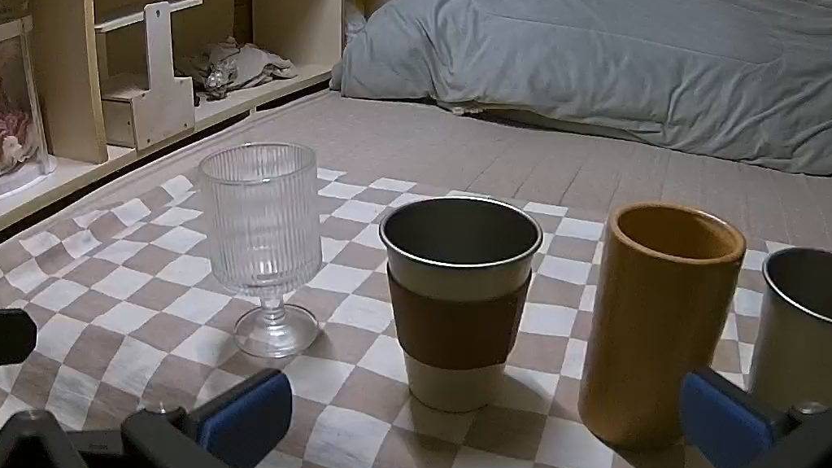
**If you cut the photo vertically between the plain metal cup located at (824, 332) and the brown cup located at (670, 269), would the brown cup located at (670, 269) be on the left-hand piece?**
yes

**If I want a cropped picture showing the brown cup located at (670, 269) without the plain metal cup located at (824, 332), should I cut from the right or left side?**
right

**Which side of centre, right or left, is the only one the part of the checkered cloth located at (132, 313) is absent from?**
right

